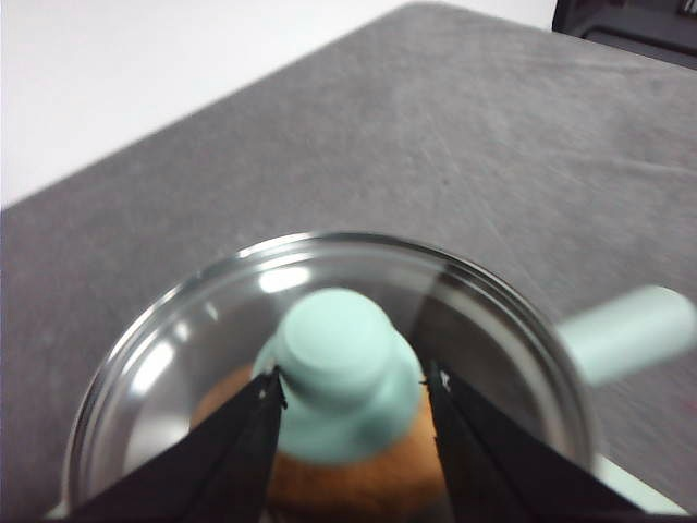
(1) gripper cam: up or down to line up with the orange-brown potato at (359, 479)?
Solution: down
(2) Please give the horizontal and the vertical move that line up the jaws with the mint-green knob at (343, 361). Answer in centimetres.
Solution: left: 0.4 centimeters; up: 0.5 centimeters
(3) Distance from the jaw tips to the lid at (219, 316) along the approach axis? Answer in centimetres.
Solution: ~7.3 centimeters
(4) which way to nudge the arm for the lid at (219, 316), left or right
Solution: left
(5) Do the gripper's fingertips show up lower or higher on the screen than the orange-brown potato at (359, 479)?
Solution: higher
